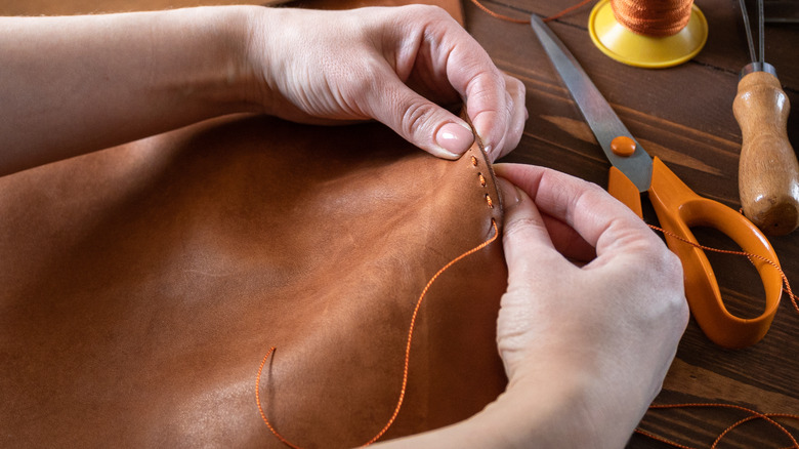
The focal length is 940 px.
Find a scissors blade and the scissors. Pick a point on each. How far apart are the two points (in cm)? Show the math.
Scissors blade: pixel (595, 109), depth ≈ 47.1 cm
Scissors: pixel (671, 209), depth ≈ 42.6 cm
Gap across the image ≈ 5.7 cm
Depth gap = 47.1 - 42.6 = 4.5 cm
Total distance = √(gap across the image² + depth gap²) = √(5.7² + 4.5²) = 7.3 cm
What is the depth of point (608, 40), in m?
0.505
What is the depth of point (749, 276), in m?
0.420
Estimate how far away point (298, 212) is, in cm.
42.1
